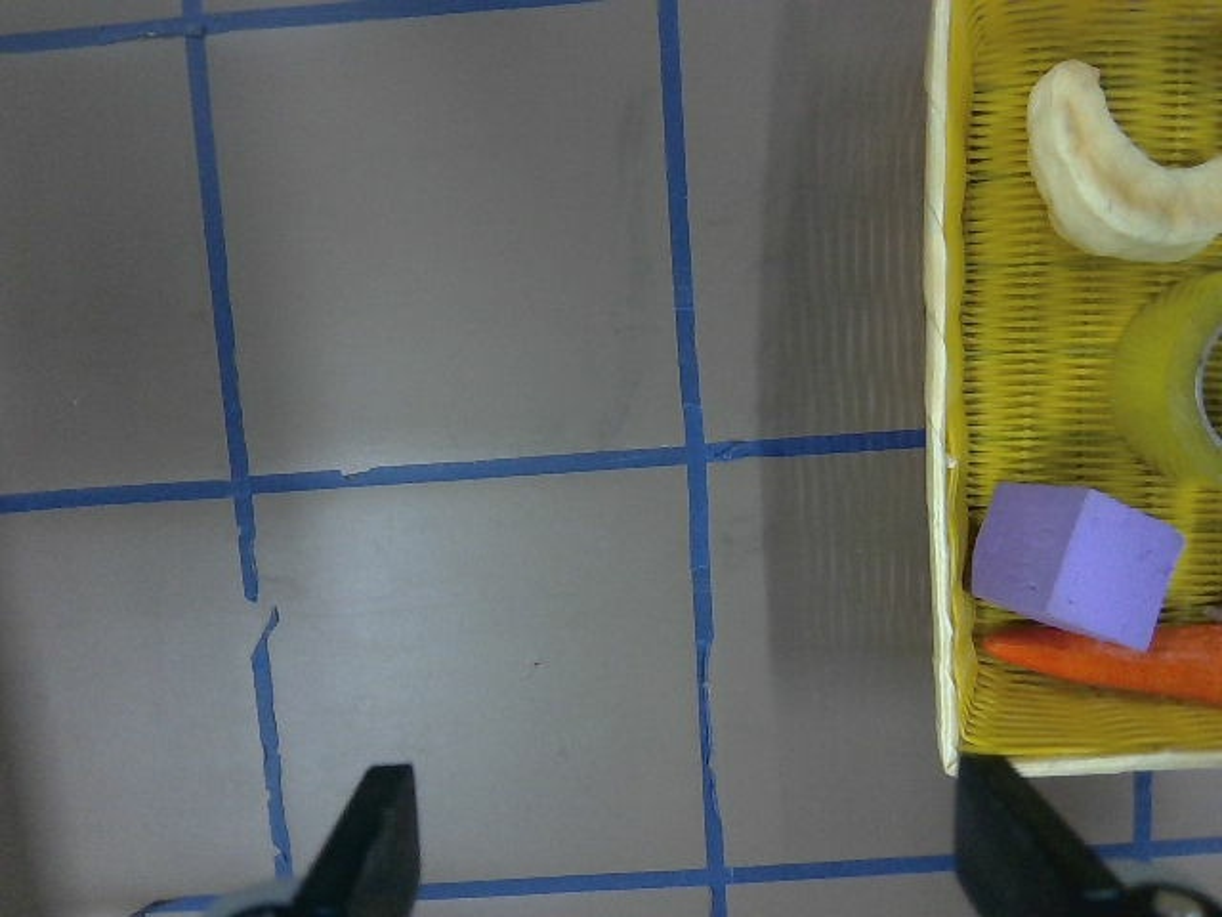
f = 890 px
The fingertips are 30.8 cm off the tabletop.
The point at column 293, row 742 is 0.0 cm above the tabletop.
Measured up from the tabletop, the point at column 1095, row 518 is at 7.6 cm.
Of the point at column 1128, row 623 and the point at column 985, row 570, the point at column 1128, row 623 is higher.
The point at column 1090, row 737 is 6.3 cm above the tabletop.
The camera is 46.2 cm above the tabletop.
